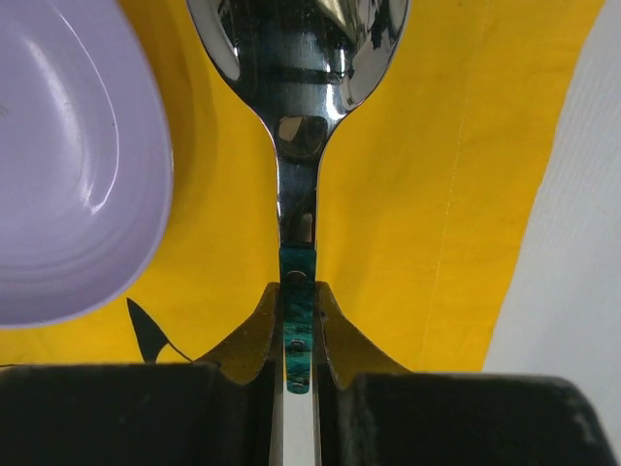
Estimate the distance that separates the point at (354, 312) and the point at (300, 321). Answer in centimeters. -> 10.6cm
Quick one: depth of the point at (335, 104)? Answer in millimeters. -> 94mm
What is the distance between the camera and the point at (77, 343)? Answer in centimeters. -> 23.1cm
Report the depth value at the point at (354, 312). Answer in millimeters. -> 224mm
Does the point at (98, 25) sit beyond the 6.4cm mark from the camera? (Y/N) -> Y
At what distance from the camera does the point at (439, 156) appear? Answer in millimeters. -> 174mm
